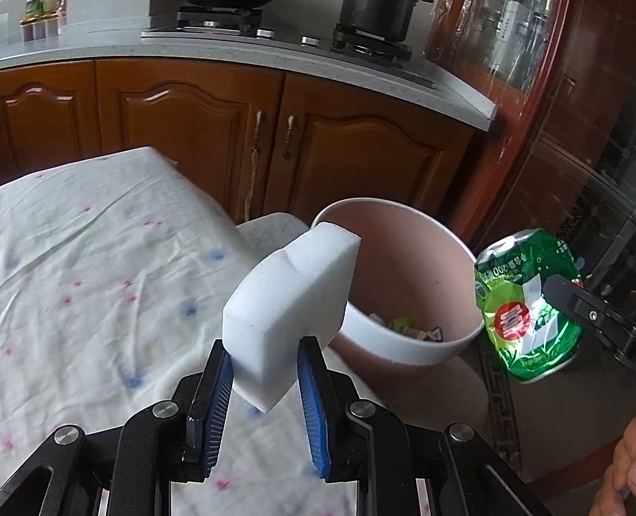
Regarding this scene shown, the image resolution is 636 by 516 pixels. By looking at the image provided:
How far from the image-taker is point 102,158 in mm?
357

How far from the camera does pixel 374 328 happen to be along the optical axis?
0.250m

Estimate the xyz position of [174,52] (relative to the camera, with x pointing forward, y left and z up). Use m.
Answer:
(0.557, 0.282, 0.440)

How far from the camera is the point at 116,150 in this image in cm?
71.6

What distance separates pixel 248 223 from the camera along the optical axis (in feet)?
2.215

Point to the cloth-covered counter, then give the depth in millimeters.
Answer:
(36, 287), 207 millimeters

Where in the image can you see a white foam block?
(292, 308)

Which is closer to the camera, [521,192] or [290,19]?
[521,192]

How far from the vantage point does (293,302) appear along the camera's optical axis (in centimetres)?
9.6

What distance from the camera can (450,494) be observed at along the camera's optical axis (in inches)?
2.09

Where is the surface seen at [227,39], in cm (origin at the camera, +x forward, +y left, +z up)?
(61.2, 18.3, 49.5)

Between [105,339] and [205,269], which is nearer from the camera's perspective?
[105,339]

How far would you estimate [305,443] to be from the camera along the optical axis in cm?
19.1

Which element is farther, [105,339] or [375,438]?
[105,339]

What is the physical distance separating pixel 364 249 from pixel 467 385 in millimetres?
324

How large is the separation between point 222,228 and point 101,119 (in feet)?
2.103

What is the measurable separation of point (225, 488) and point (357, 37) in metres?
0.954

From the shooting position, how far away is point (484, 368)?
1.141 m

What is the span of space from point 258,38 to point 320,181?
387 millimetres
